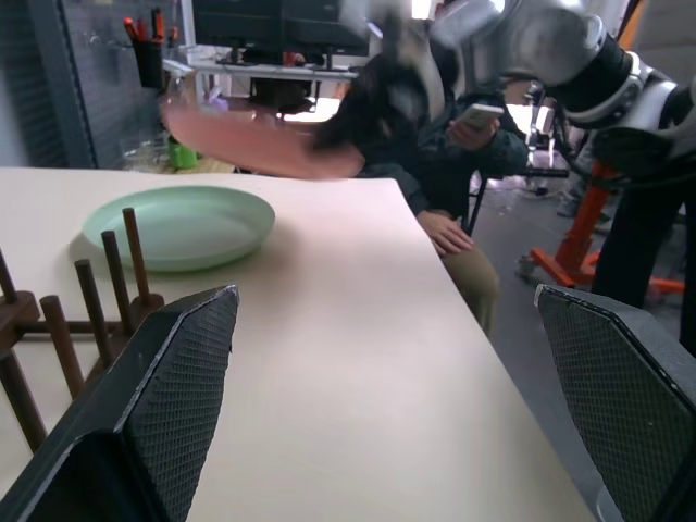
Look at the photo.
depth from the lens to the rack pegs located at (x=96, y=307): 10.3 in.
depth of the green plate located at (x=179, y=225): 20.0 in.
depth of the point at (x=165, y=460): 2.5 in.
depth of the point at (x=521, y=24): 13.1 in.
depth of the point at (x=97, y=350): 12.2 in.
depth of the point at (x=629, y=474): 2.7 in.
